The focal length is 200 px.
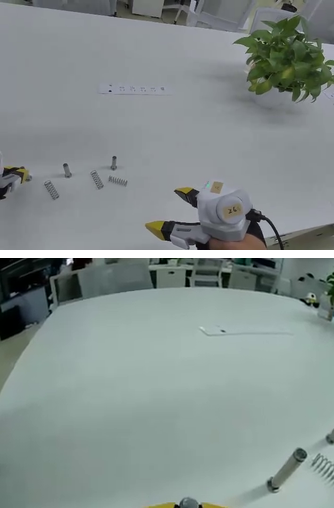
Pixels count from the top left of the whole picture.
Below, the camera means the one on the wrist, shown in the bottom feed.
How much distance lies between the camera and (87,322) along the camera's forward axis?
1.766ft

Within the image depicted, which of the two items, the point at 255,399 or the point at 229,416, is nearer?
the point at 229,416

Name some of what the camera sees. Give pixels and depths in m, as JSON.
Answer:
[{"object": "small metal pin", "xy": [189, 507], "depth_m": 0.097}]

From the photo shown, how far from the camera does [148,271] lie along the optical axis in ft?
3.672

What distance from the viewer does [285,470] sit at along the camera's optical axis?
131 millimetres

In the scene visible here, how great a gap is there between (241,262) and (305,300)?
298.1cm

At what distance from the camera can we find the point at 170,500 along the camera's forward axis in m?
0.153

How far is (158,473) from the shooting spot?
17.6 centimetres

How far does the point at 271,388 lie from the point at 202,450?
163mm

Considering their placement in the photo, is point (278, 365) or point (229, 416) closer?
point (229, 416)

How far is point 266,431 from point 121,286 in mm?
1095

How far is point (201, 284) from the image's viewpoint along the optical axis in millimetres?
2679

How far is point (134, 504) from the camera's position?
0.150m

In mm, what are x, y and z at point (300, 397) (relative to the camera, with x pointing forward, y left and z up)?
(260, -206, -16)

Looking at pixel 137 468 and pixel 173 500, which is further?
pixel 137 468

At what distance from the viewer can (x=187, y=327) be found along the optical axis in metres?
0.465

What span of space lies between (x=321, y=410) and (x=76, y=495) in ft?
1.125

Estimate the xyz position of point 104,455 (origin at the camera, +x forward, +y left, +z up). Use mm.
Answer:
(193, 68, -74)
